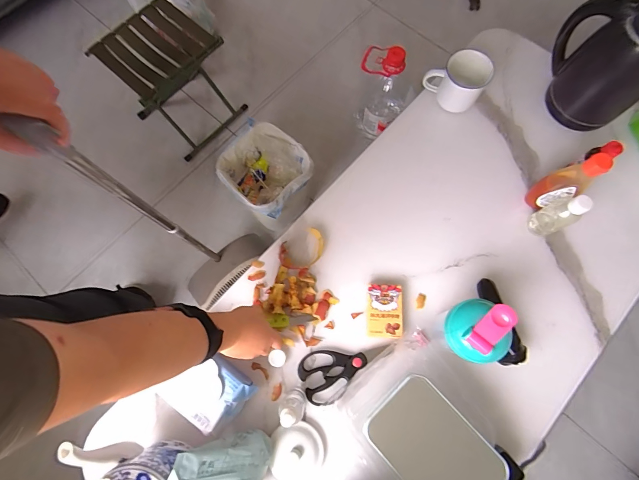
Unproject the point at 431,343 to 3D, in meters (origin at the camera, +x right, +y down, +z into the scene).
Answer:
(0.205, 0.189, 0.608)

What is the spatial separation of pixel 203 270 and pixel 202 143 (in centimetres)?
49.7

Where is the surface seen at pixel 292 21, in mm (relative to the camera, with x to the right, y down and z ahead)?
(-106, -842, 1281)

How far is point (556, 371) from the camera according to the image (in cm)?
60.6

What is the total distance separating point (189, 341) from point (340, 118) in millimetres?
1007

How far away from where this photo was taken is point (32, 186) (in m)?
1.203

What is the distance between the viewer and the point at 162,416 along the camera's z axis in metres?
0.592

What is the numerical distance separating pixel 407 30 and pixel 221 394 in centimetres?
137.9

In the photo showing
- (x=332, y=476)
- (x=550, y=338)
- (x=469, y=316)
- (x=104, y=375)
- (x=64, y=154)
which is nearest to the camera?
(x=104, y=375)

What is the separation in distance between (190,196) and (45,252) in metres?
0.520

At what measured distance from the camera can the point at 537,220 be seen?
2.237 ft

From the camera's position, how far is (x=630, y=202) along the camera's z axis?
73.1cm

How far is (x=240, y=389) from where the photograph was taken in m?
0.543

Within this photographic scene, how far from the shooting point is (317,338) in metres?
0.628

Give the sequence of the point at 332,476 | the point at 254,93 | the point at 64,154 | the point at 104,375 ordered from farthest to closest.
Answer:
the point at 254,93 → the point at 332,476 → the point at 64,154 → the point at 104,375

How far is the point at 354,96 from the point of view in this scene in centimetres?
120.7

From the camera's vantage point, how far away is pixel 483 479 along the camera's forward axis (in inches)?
20.03

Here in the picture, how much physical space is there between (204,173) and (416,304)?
2.844 feet

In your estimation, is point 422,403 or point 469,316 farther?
point 422,403

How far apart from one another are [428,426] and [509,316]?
255 millimetres

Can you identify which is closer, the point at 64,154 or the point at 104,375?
the point at 104,375

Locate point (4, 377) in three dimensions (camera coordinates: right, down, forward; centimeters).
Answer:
(-19.9, 8.7, 21.1)
